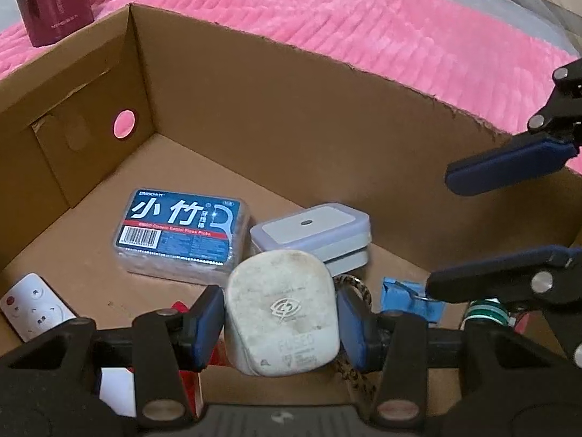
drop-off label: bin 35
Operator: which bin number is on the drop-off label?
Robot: the label says bin 35.
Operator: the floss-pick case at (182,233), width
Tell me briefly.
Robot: To grasp the floss-pick case at (182,233), the gripper must open about 58mm.
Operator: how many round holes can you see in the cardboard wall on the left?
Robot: there's one round hole, with pink showing through it.
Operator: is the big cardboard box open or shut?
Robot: open at the top
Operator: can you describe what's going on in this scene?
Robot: a gripper is holding a scuffed off-white object with rounded corners over a cardboard box. inside the box are a clear case with a blue label, a pale lidded case and some other small items. a fluffy pink blanket lies behind it, and part of another dark gripper shows on the right.
